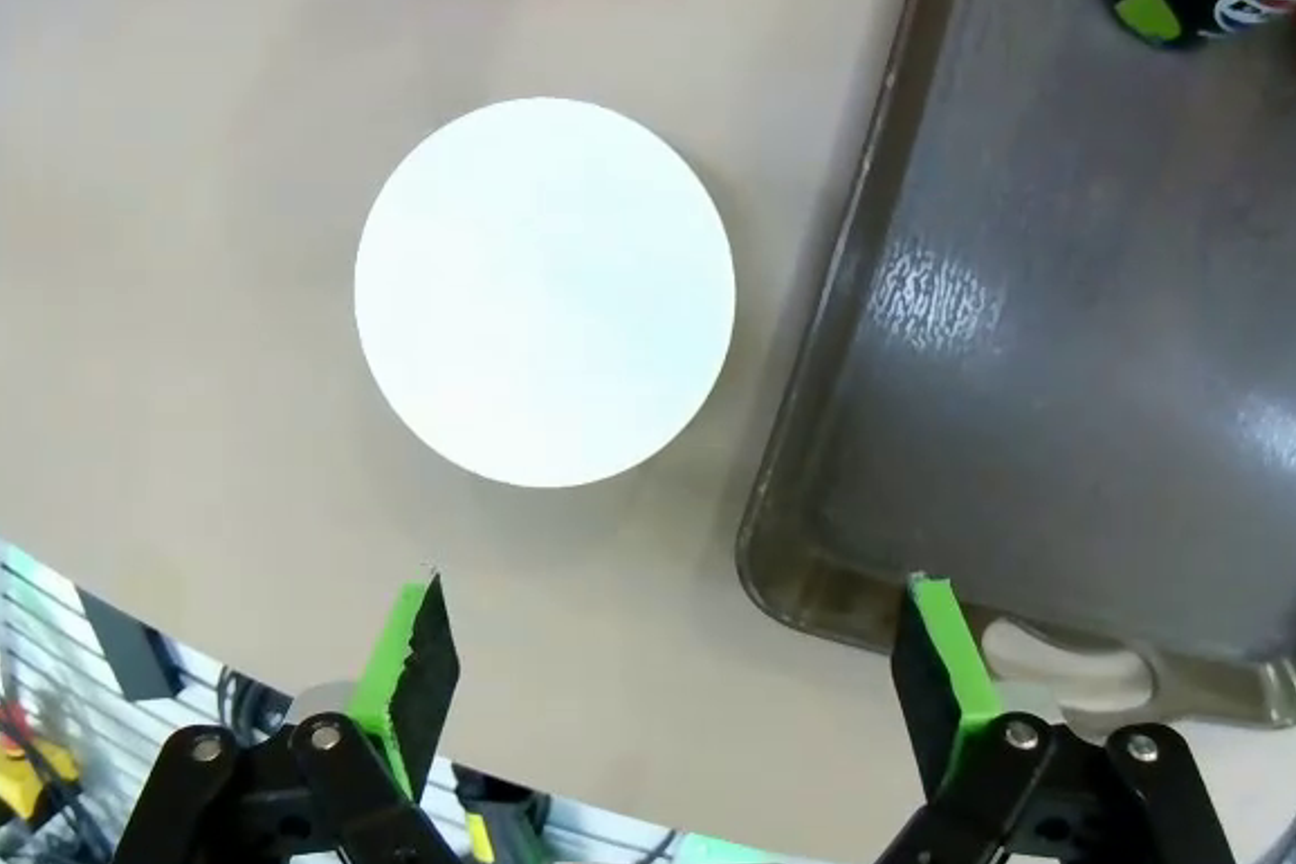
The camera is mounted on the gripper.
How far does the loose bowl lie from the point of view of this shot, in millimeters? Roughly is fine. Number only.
227
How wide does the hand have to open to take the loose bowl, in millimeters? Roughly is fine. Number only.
113
